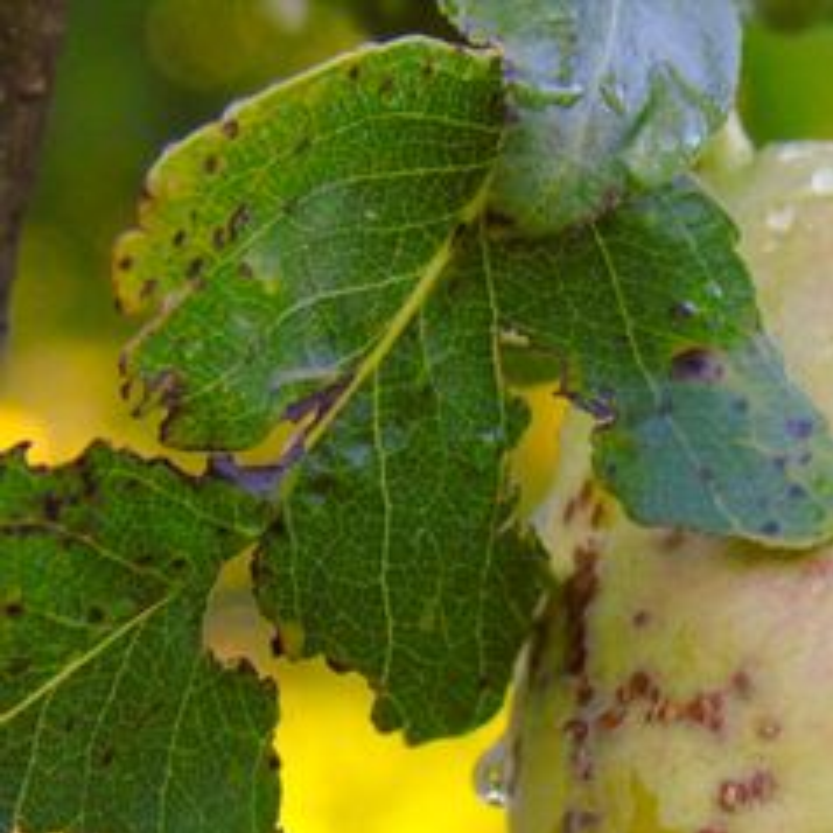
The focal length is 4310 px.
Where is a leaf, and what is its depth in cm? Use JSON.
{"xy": [358, 369], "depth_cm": 36.1}
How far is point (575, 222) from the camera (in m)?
0.35
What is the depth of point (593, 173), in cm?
35.1
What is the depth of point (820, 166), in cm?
40.2
